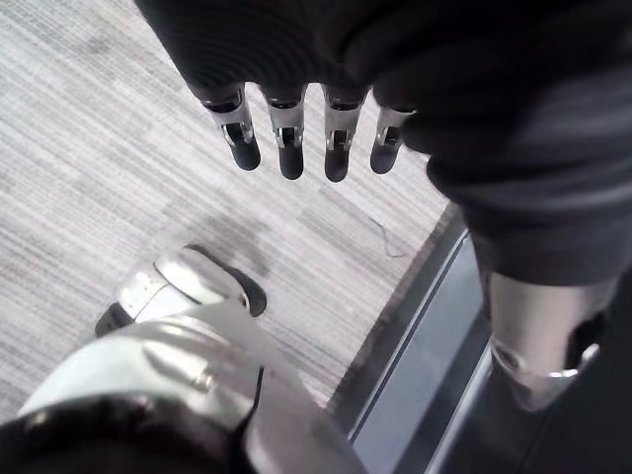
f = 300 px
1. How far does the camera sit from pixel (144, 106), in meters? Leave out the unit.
0.525
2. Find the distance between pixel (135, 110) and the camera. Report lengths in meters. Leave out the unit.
0.522
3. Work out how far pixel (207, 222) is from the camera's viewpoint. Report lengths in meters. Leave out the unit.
0.546
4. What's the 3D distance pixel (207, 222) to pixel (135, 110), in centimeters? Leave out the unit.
22.6
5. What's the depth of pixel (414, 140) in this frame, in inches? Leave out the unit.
2.7
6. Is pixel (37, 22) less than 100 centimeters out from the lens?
Yes.
